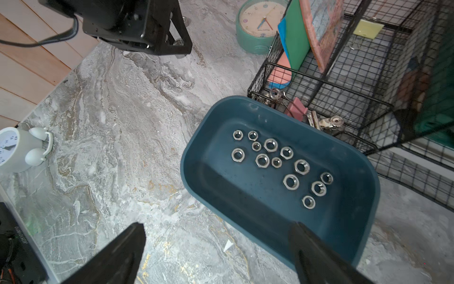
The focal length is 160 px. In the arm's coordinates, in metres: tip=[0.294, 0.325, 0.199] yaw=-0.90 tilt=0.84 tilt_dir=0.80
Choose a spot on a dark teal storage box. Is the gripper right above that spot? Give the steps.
Dark teal storage box: pixel (243, 191)
Going straight down, the gripper lands at: (232, 217)
Error right in the image ≈ 0.015 m
Error up in the image ≈ 0.035 m
Image right, in the arm's axes = (cos(yaw), sin(yaw)) = (cos(-0.90), sin(-0.90)) = (0.622, -0.783)
Image up, in the arm's axes = (-sin(yaw), cos(yaw)) = (0.783, 0.622)
Move = error right × image right + error up × image up = 0.015 × (0.622, -0.783) + 0.035 × (0.783, 0.622) = (0.037, 0.010) m
Target = tip + move = (0.294, 0.325) + (0.037, 0.010) = (0.331, 0.335) m
Distance to move = √(0.037² + 0.010²) = 0.038 m
Lined up (within 0.02 m)? 0.038 ≥ 0.02, so no
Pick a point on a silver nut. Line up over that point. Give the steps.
Silver nut: pixel (290, 176)
Going straight down, the gripper lands at: (232, 217)
Error right in the image ≈ 0.095 m
Error up in the image ≈ 0.056 m
Image right, in the arm's axes = (cos(yaw), sin(yaw)) = (cos(-0.90), sin(-0.90)) = (0.622, -0.783)
Image up, in the arm's axes = (-sin(yaw), cos(yaw)) = (0.783, 0.622)
Move = error right × image right + error up × image up = 0.095 × (0.622, -0.783) + 0.056 × (0.783, 0.622) = (0.103, -0.040) m
Target = tip + move = (0.294, 0.325) + (0.103, -0.040) = (0.397, 0.285) m
Distance to move = √(0.103² + (-0.040)²) = 0.110 m
Lined up to begin with (within 0.02 m)? 0.110 ≥ 0.02, so no
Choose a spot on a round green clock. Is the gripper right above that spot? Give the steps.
Round green clock: pixel (259, 17)
Going straight down, the gripper lands at: (232, 217)
Error right in the image ≈ 0.068 m
Error up in the image ≈ 0.381 m
Image right, in the arm's axes = (cos(yaw), sin(yaw)) = (cos(-0.90), sin(-0.90)) = (0.622, -0.783)
Image up, in the arm's axes = (-sin(yaw), cos(yaw)) = (0.783, 0.622)
Move = error right × image right + error up × image up = 0.068 × (0.622, -0.783) + 0.381 × (0.783, 0.622) = (0.341, 0.184) m
Target = tip + move = (0.294, 0.325) + (0.341, 0.184) = (0.635, 0.509) m
Distance to move = √(0.341² + 0.184²) = 0.387 m
Lined up (within 0.02 m)? 0.387 ≥ 0.02, so no
